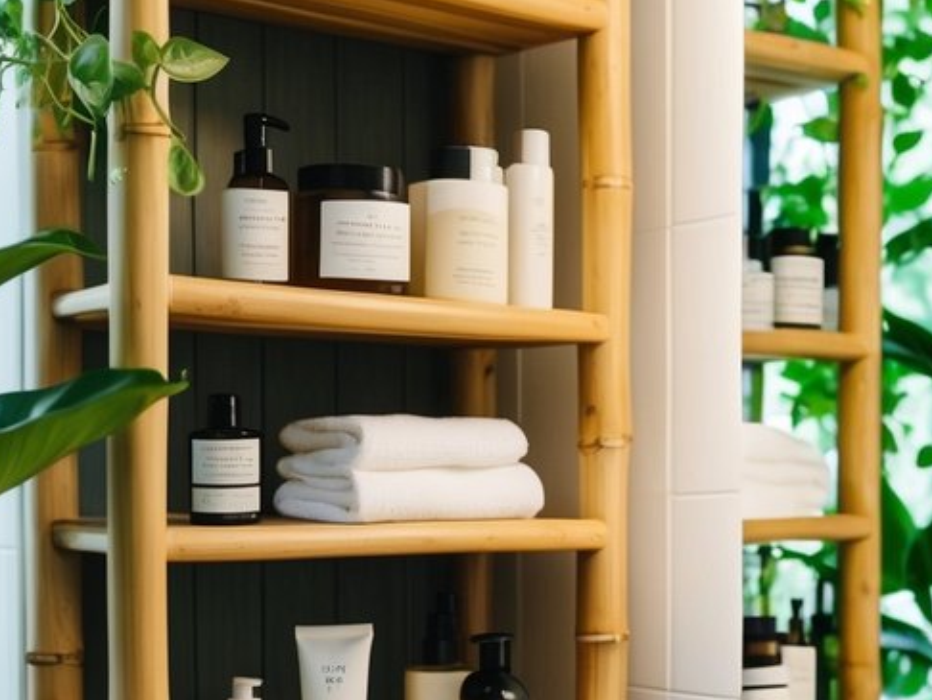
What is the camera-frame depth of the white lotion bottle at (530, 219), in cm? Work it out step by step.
Edge pixels: (530, 128), (530, 309)
True size across the line of sight: about 15.8 cm
Size in pixels = 309 - 128 = 181 px
Focal length: about 1710 px
Depth = focal length * true size / size in pixels = 1710 * 15.8 / 181 = 149.3 cm
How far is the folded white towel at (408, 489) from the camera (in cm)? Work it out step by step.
Edge pixels: (273, 501), (544, 490)
True size across the line of sight: about 22.0 cm
Size in pixels = sqrt((544 - 273)^2 + (501 - 490)^2) = 271 px
Depth = focal length * true size / size in pixels = 1710 * 22.0 / 271 = 138.8 cm
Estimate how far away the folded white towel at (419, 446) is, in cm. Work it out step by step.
Edge pixels: (279, 443), (527, 443)
True size across the line of sight: about 20.4 cm
Size in pixels = 527 - 279 = 248 px
Depth = focal length * true size / size in pixels = 1710 * 20.4 / 248 = 140.7 cm
